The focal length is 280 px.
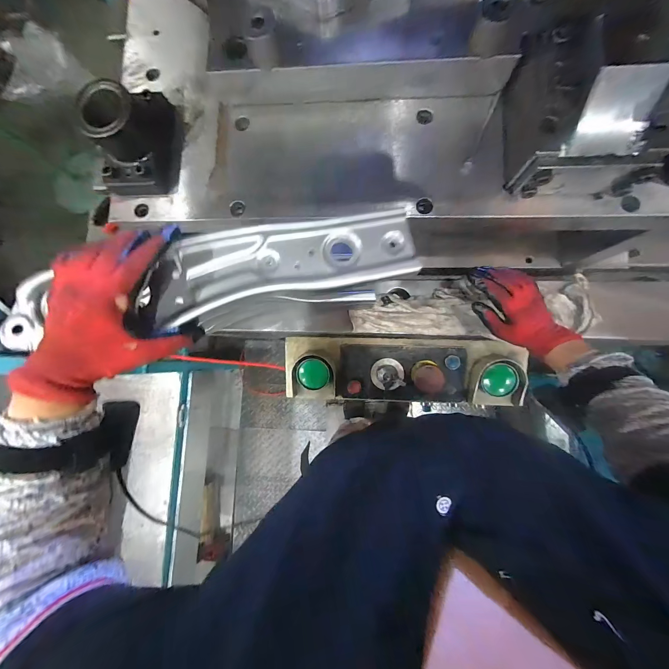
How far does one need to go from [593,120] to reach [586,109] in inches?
0.49

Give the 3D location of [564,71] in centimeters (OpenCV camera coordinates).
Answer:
(22.8, -26.1, 28.0)

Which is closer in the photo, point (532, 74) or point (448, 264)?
point (532, 74)

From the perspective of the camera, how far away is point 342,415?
53.63 inches

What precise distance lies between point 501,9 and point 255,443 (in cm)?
161.0

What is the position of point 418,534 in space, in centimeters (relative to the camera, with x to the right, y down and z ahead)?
(5.4, 12.8, 18.1)

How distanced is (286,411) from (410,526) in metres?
1.35

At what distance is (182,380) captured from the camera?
0.99 m

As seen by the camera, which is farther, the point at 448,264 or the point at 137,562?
the point at 137,562

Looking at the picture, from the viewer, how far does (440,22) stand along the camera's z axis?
342 mm

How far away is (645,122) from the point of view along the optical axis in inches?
10.93

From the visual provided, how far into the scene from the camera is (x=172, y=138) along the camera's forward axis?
402 mm

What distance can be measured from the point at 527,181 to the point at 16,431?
551mm

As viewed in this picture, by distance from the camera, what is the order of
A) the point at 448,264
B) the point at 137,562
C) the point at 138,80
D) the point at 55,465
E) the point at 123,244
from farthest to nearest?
the point at 137,562 > the point at 448,264 > the point at 138,80 > the point at 123,244 > the point at 55,465

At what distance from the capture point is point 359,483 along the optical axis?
0.23 meters

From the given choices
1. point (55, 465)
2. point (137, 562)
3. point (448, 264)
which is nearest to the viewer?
point (55, 465)

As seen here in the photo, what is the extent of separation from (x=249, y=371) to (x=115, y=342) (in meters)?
1.28

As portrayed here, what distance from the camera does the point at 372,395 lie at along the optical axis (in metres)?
0.62

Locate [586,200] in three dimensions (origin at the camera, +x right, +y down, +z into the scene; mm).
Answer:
(310, -165, 347)

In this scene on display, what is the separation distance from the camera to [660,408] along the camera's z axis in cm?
30.8

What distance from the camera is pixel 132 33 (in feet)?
1.33

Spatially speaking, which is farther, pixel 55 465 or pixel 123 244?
pixel 123 244
